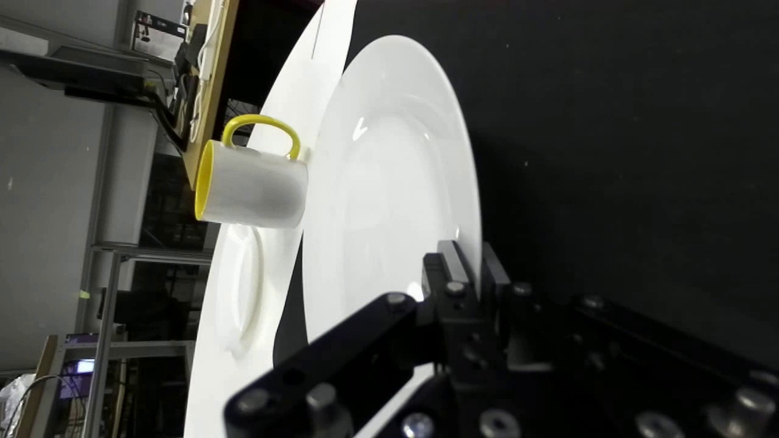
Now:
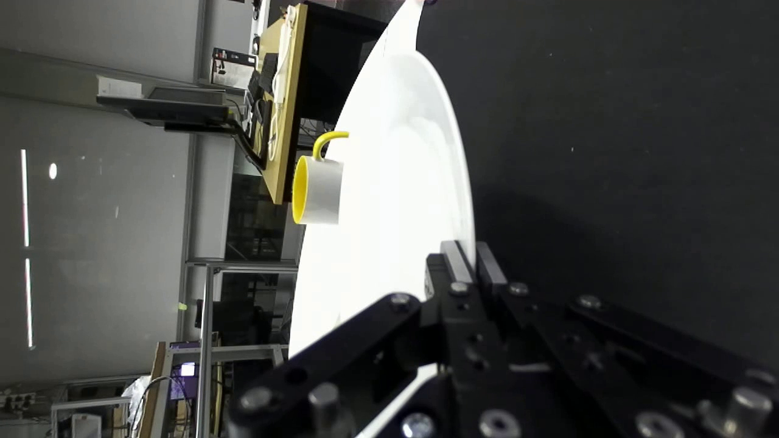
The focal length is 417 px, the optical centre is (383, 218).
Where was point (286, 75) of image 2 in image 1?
[215, 49]
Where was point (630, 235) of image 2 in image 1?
[591, 280]
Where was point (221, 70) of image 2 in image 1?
[145, 37]
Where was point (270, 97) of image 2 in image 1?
[196, 72]
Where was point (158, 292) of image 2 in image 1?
[56, 278]
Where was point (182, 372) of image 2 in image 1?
[79, 368]
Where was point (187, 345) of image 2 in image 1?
[86, 339]
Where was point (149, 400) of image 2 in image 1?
[31, 401]
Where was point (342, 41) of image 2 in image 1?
[282, 21]
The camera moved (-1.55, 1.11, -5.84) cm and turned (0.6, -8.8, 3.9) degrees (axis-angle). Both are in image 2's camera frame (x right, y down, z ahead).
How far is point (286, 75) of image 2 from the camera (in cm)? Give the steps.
Same point in image 1: (215, 49)
Lens distortion: small
With the camera's turn undone = (215, 49) rotated by (-0.6, 8.8, -3.9) degrees = (276, 71)
Shift in x = 276 - 286 = -10 px
Pixels from centre = 276 - 383 = -107 px
Depth = (focal length · move right - pixels from centre · move ahead) / shift = (417 · (-1.55) - (-107) · (-5.84)) / (-10) = (-646.35 - 624.88) / (-10) = -1271.23 / (-10) = 127.1 cm
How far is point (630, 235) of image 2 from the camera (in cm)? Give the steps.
Same point in image 1: (591, 280)
Lens distortion: small
With the camera's turn undone = (591, 280) rotated by (-0.6, 8.8, -3.9) degrees = (683, 273)
Shift in x = 683 - 630 = 53 px
Pixels from centre = 683 - 383 = 300 px
Depth = (focal length · move right - pixels from centre · move ahead) / shift = (417 · (-1.55) - 300 · (-5.84)) / 53 = (-646.35 - (-1752)) / 53 = 1105.65 / 53 = 20.9 cm
